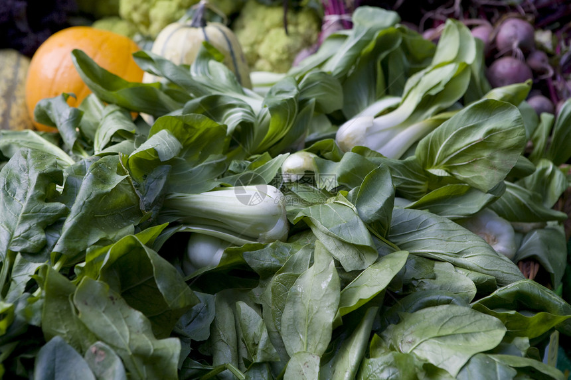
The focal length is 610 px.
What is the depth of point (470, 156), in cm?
60.8
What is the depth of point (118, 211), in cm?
52.8
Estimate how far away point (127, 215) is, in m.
0.534
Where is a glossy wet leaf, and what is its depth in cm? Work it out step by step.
Position in the image: (445, 335)
Edges: (381, 335), (504, 333)
Size in pixels = sqrt((504 - 381)^2 + (335 - 333)^2) = 123 px
Real size ≈ 10.1 cm
Depth = focal length * real size / size in pixels = 610 * 10.1 / 123 = 50.1 cm
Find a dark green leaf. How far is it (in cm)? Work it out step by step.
Position in the image: (449, 244)
Edges: (392, 219), (522, 276)
Size in pixels = sqrt((522 - 392)^2 + (276 - 219)^2) = 142 px
Real size ≈ 13.3 cm
Depth = focal length * real size / size in pixels = 610 * 13.3 / 142 = 57.1 cm
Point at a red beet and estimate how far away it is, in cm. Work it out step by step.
Position in the image: (508, 71)
Edges: (486, 73), (530, 69)
Size in pixels = sqrt((530 - 486)^2 + (73 - 69)^2) = 44 px
Real size ≈ 6.5 cm
Depth = focal length * real size / size in pixels = 610 * 6.5 / 44 = 90.1 cm
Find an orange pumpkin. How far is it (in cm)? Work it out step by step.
Position in the image: (64, 71)
Edges: (26, 86), (132, 41)
Size in pixels = sqrt((132 - 26)^2 + (86 - 41)^2) = 115 px
Real size ≈ 16.5 cm
Depth = focal length * real size / size in pixels = 610 * 16.5 / 115 = 87.5 cm
